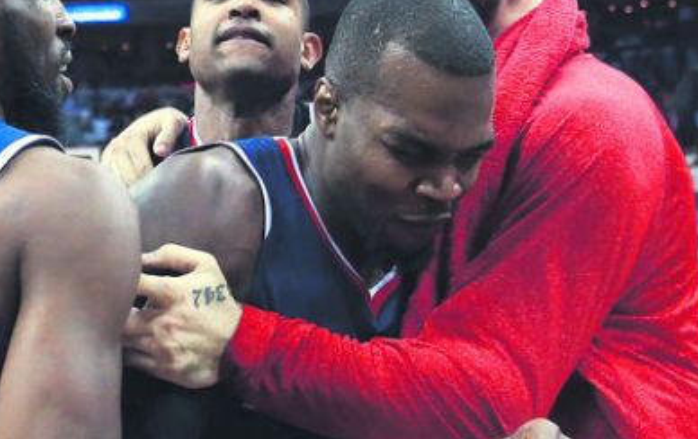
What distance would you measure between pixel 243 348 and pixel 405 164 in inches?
15.2

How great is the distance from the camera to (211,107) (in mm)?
3486

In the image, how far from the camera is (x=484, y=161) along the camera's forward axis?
7.19 ft

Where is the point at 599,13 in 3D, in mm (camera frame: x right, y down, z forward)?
(4935, -4062, 25345)

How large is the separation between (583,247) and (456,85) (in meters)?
0.38

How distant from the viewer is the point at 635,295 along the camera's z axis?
2.29m

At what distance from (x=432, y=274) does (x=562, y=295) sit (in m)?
0.24

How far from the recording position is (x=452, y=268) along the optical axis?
2163 millimetres

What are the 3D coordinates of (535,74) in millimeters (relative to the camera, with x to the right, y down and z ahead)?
(331, -258, 2280)

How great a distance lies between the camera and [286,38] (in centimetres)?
349

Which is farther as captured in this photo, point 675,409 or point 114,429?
point 675,409

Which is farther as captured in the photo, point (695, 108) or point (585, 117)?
point (695, 108)

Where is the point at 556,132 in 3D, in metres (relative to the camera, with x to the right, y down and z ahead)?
(0.35, -0.15, 2.17)

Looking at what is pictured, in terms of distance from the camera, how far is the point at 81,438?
151 centimetres

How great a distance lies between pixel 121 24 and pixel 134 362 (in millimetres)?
26035

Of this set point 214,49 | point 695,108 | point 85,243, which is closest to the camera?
point 85,243

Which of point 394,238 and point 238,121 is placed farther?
point 238,121

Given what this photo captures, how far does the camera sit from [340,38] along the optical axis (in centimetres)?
210

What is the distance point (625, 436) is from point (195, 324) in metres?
0.84

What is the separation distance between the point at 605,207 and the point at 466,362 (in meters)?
0.38

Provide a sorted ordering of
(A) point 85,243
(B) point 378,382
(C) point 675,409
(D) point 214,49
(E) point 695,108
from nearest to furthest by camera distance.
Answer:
1. (A) point 85,243
2. (B) point 378,382
3. (C) point 675,409
4. (D) point 214,49
5. (E) point 695,108

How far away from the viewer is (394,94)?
77.5 inches

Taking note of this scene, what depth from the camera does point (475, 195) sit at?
2.19 m
